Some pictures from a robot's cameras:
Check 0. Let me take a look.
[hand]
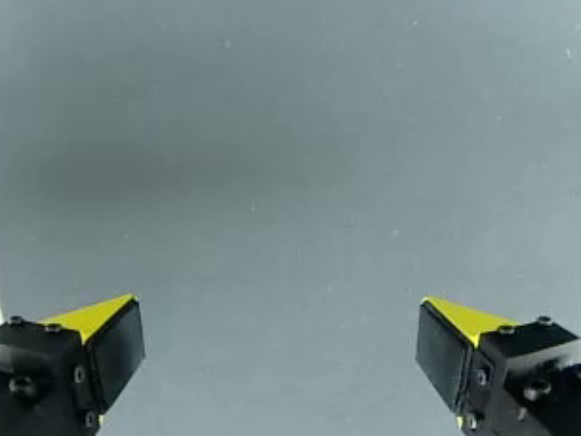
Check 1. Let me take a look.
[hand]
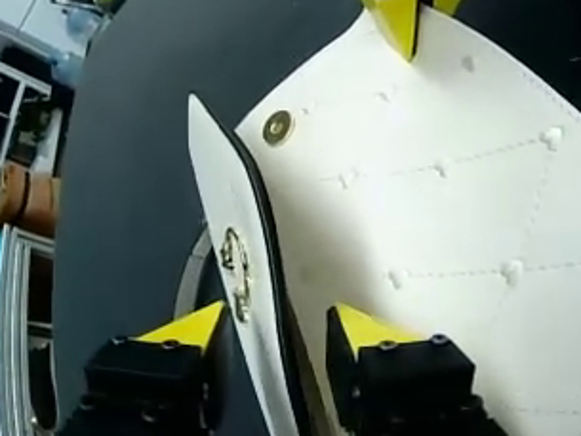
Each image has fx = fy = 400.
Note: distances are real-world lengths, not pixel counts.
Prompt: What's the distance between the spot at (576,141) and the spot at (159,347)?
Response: 0.125 metres

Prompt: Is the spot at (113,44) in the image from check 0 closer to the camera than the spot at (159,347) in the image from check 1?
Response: No

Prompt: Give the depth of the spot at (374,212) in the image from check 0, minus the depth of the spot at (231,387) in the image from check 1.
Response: 0.106 metres

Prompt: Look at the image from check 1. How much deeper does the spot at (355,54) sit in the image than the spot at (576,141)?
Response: 0.084 metres

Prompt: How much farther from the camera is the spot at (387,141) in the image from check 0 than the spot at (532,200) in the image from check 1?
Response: 0.205 metres

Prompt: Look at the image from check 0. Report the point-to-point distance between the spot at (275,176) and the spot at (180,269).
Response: 0.110 metres

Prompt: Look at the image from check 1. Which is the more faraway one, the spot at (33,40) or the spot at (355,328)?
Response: The spot at (33,40)

